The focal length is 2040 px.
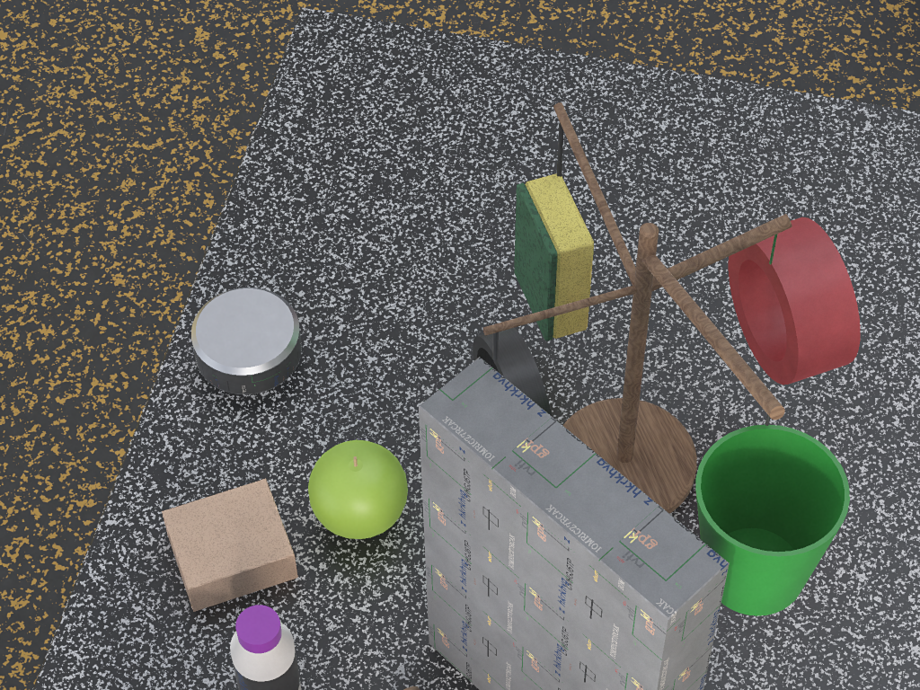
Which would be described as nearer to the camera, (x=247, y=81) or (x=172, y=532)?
(x=172, y=532)

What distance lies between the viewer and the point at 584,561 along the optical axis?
117.8 centimetres

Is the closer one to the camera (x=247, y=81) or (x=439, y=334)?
(x=439, y=334)

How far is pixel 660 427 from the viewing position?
1567 millimetres

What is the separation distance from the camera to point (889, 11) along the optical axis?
2958mm

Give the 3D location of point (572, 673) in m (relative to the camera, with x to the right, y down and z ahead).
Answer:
(0.072, 0.209, 1.298)

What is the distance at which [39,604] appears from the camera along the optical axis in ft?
7.908

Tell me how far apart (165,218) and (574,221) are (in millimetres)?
1361

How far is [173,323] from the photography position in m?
2.645

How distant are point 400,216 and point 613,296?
0.378 m

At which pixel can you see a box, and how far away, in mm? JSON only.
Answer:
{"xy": [230, 544], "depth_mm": 1485}

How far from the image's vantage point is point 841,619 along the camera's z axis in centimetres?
148.6

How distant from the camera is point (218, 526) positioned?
1.495 m

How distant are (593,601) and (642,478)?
1.136 ft

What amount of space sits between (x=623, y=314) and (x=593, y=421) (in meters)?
0.117

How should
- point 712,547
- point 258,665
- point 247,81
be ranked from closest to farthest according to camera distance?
point 712,547, point 258,665, point 247,81

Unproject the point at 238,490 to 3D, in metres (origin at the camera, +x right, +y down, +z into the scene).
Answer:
(-0.164, 0.108, 1.512)

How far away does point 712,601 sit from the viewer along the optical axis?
1184 mm
